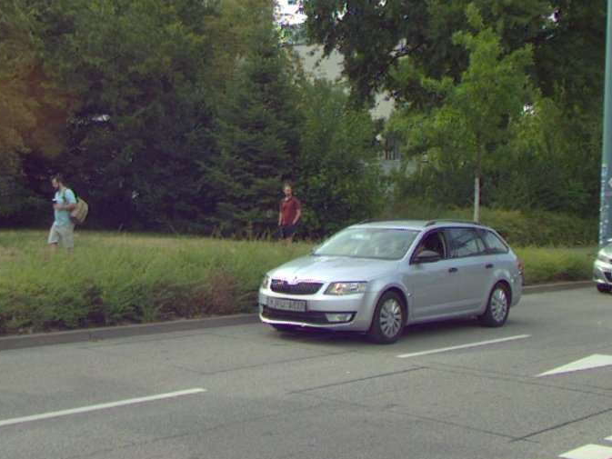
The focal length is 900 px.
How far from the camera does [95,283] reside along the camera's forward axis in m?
11.1

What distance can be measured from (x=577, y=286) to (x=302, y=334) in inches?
404

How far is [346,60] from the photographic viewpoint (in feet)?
128

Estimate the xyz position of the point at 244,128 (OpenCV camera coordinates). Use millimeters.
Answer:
(-2067, -3194, 29781)

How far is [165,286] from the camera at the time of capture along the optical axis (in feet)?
38.7

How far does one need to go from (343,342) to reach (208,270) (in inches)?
119

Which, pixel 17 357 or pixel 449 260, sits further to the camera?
pixel 449 260

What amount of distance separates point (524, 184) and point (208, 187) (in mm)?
11354

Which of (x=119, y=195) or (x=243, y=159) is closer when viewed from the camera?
(x=243, y=159)

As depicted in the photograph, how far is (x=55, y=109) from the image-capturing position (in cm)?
3157

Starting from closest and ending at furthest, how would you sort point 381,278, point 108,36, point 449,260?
point 381,278, point 449,260, point 108,36

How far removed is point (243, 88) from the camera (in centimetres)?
3088

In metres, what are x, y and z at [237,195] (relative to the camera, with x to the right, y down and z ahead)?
(-2.30, -1.07, 30.11)

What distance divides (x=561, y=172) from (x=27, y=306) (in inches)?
1131

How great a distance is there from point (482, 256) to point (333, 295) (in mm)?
2909

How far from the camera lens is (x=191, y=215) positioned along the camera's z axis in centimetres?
3286

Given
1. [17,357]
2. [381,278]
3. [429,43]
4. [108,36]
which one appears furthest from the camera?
[429,43]

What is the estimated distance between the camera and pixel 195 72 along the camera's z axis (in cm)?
3673

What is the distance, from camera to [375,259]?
1133 centimetres

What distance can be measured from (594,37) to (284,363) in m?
29.7

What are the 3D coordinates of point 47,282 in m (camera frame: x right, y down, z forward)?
(-3.17, 0.64, 10.80)

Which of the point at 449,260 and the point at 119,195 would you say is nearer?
the point at 449,260

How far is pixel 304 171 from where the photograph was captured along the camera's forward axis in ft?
99.4
